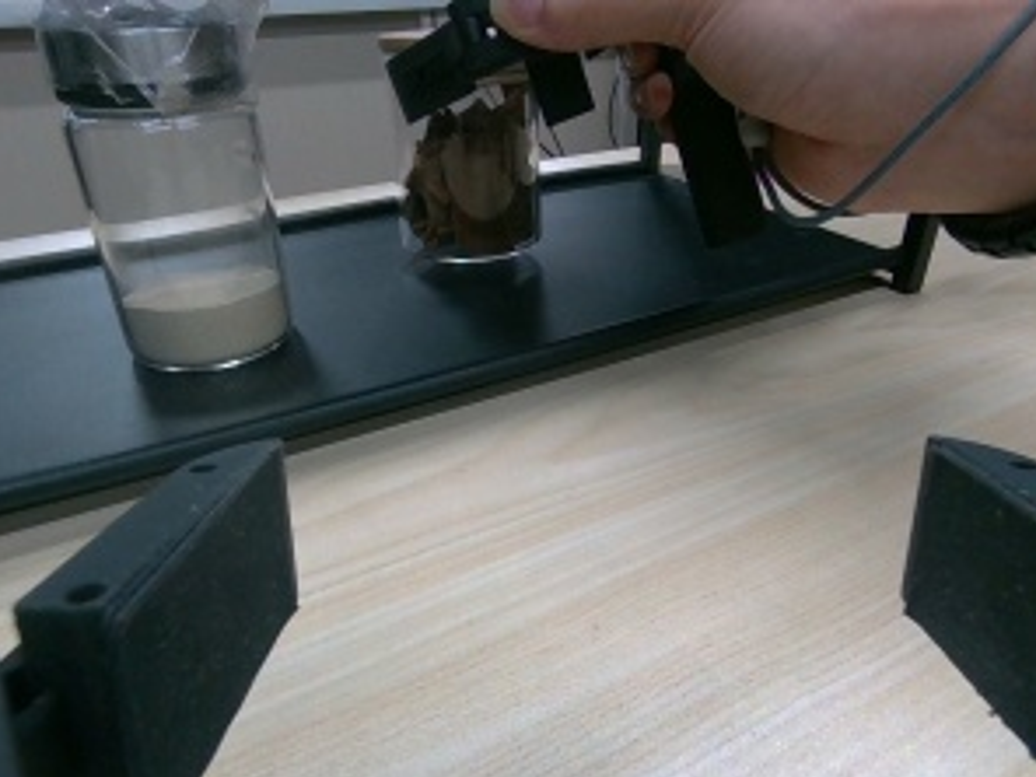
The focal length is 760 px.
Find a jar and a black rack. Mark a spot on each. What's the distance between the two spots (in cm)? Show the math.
Jar: pixel (148, 78), depth ≈ 21.3 cm
Black rack: pixel (26, 421), depth ≈ 23.3 cm
Offset across the image ≈ 10.8 cm
Depth offset = 23.3 - 21.3 = 2.0 cm
Straight-line distance = sqrt(offset across the image^2 + depth offset^2) = sqrt(10.8^2 + 2.0^2) = 11.0 cm
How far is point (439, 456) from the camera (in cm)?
23.5
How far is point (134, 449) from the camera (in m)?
0.212
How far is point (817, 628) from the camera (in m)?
0.173
